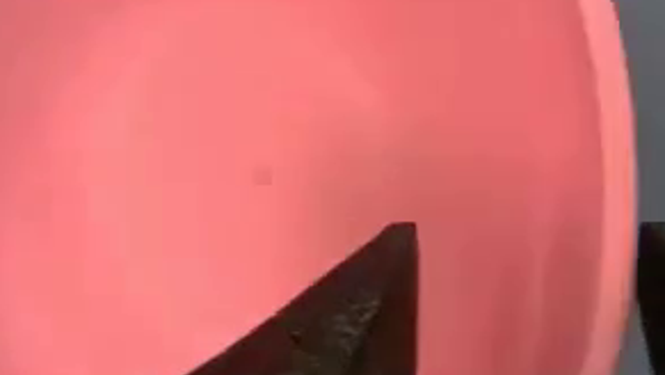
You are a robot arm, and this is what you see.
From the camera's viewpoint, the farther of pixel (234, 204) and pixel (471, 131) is pixel (234, 204).
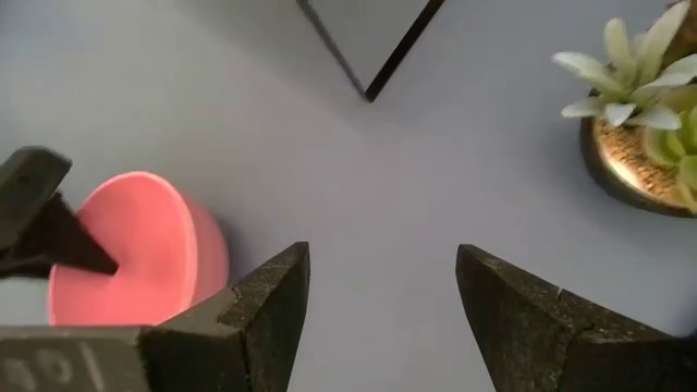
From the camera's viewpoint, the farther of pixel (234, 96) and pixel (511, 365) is pixel (234, 96).
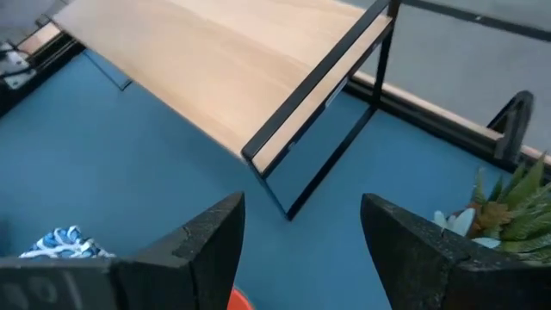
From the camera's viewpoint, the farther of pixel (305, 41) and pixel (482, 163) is pixel (482, 163).
